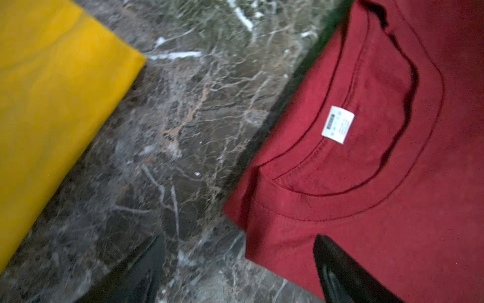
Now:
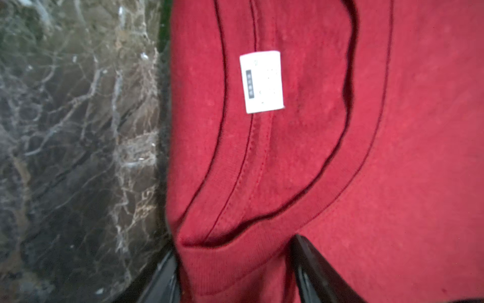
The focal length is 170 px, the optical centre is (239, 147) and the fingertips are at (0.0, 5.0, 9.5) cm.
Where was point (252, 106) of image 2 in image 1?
[325, 133]
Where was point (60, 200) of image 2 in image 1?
[210, 117]
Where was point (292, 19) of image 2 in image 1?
[369, 102]
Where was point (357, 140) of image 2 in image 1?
[379, 187]
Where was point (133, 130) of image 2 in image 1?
[260, 106]
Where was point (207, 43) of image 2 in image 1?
[319, 91]
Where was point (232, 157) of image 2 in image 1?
[303, 151]
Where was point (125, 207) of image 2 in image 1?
[234, 140]
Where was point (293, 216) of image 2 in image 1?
[321, 204]
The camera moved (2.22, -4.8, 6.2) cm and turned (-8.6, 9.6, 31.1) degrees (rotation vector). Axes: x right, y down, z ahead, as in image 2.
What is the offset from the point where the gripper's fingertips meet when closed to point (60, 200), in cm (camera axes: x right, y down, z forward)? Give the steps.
Same point in image 1: (210, 117)
Lens distortion: small
Without the rotation = (210, 117) rotated by (8.6, -9.6, -31.1) degrees = (160, 118)
Parallax in x = 160 - 60 = 100 px
Pixels from centre = 160 - 239 = -79 px
Depth = (focal length × move right - pixels from centre × move ahead) / parallax = (170 × 2.22 - (-79) × 6.2) / 100 = (377.4 - (-489.8)) / 100 = 867.2 / 100 = 8.7 cm
Right of the camera ≈ -9.1 cm
Down from the camera ≈ 2.5 cm
Offset = (right, down, depth) - fingertips = (-9.1, 2.5, 8.7) - (0.0, 5.0, 9.5) = (-9.1, -2.5, -0.8) cm
Between the fingers? no
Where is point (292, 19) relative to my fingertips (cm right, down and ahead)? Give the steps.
Same point in image 1: (369, 102)
Lens distortion: small
Without the rotation = (369, 102) rotated by (8.6, -9.6, -31.1) degrees = (292, 26)
Parallax in y = 26 - 19 = 7 px, too small to triangulate
Depth ≈ 8.3 cm
Right of the camera ≈ 2.6 cm
Down from the camera ≈ -5.9 cm
Offset = (right, down, depth) - fingertips = (2.6, -5.9, 8.3) - (0.0, 5.0, 9.5) = (2.6, -10.9, -1.2) cm
Between the fingers? no
